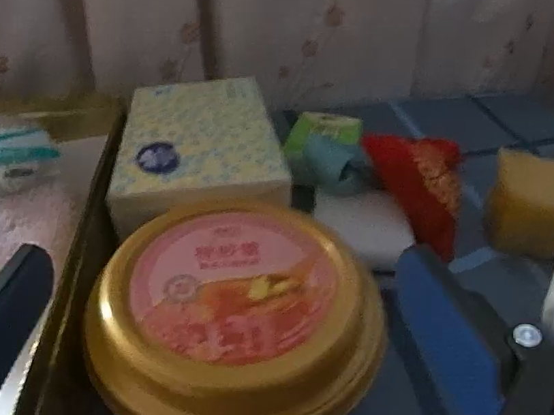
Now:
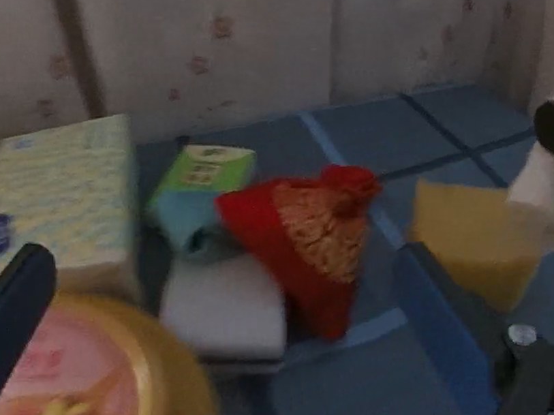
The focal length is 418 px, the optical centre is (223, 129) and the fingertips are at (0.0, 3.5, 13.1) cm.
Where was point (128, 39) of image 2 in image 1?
[254, 16]
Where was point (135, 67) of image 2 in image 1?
[256, 42]
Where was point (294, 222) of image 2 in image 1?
[421, 160]
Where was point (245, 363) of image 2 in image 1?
[383, 274]
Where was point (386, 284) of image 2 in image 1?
[474, 229]
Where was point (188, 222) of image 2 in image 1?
[337, 156]
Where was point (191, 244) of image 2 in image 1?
[340, 174]
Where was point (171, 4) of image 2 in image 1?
out of view
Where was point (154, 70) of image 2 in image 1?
[271, 47]
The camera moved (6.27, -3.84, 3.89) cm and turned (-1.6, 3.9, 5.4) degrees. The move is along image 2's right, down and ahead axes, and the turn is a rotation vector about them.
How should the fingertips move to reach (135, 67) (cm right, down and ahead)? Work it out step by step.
Match in image 1: (256, 42)
Lens distortion: small
Corrected for the turn = (256, 42) rotated by (1.6, -3.9, -5.4) degrees = (219, 29)
Shift in x = 219 - 135 = 84 px
Pixels from centre = 219 - 223 = -4 px
Depth = (focal length × move right - pixels from centre × move ahead) / shift = (418 × 6.27 - (-4) × 3.89) / 84 = (2620.86 - (-15.56)) / 84 = 2636.42 / 84 = 31.4 cm
Right of the camera ≈ -6.7 cm
Down from the camera ≈ -4.8 cm
Offset = (right, down, depth) - fingertips = (-6.7, -4.8, 31.4) - (0.0, 3.5, 13.1) = (-6.7, -8.3, 18.3) cm
Between the fingers? no
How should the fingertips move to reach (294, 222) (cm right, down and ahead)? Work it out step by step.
Match in image 1: (421, 160)
Lens distortion: too large to triangulate
Depth by eye ≈ 17.4 cm
Right of the camera = (x - centre x) × depth / focal length = (294 - 223) × 17.4 / 418 = 3.0 cm
Down from the camera = (y - centre y) × depth / focal length = (222 - 129) × 17.4 / 418 = 3.9 cm
Offset = (right, down, depth) - fingertips = (3.0, 3.9, 17.4) - (0.0, 3.5, 13.1) = (3.0, 0.4, 4.3) cm
Between the fingers? no
